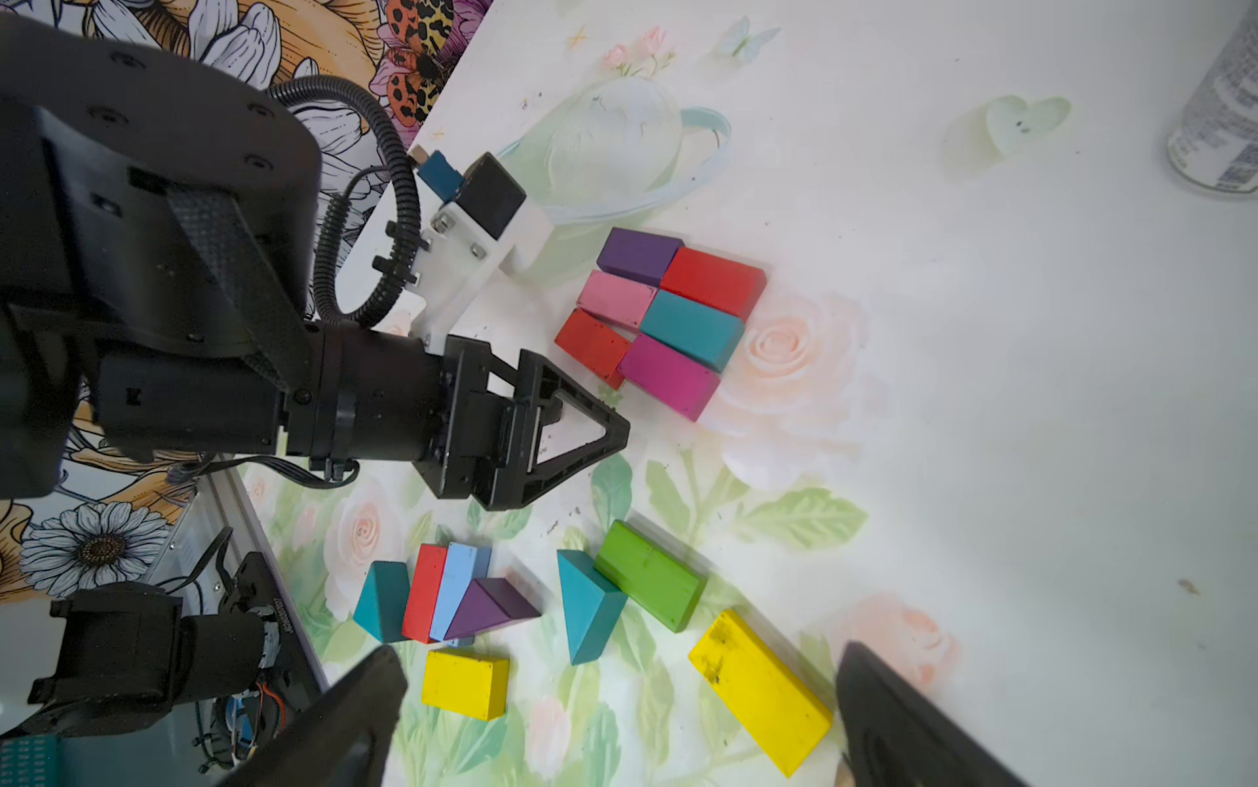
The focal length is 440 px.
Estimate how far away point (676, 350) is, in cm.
27.5
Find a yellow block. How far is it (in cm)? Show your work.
Location: (770, 700)
Edges: (734, 715), (786, 666)
Span in the image = √((786 - 734)² + (715 - 666)²) = 71 px
Actual span ≈ 3.2 cm
Distance from the camera = focal length × actual span / span in the image = 440 × 3.2 / 71 = 19.8 cm
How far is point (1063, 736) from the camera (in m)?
0.164
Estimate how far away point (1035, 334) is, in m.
0.201
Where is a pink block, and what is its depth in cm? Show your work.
Location: (679, 381)
Edges: (629, 350), (709, 400)
Span in the image = √((709 - 629)² + (400 - 350)²) = 94 px
Actual span ≈ 6.1 cm
Distance from the camera = focal length × actual span / span in the image = 440 × 6.1 / 94 = 28.6 cm
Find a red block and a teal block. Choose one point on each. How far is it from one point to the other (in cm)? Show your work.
Red block: at (709, 280), depth ≈ 27.6 cm
Teal block: at (596, 599), depth ≈ 23.6 cm
Gap in the image plane ≈ 18.4 cm
Depth gap = 27.6 - 23.6 = 4.0 cm
Straight-line distance = √(gap in the image plane² + depth gap²) = √(18.4² + 4.0²) = 18.8 cm
